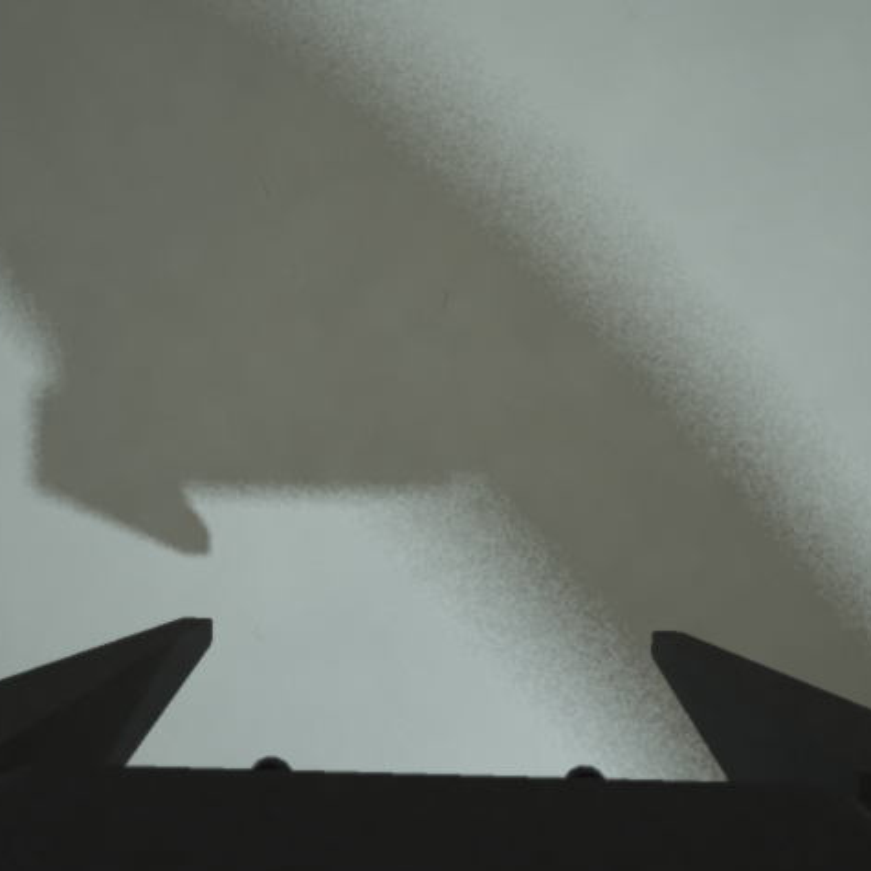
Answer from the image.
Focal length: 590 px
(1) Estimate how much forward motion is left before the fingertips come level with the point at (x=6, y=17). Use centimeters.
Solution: 5.8 cm
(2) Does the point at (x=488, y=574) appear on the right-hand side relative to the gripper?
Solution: Yes
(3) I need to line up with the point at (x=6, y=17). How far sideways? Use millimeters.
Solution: 132 mm to the left
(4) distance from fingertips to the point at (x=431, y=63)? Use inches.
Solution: 6.7 in
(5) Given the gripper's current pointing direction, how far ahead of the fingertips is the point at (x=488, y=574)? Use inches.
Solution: 1.3 in
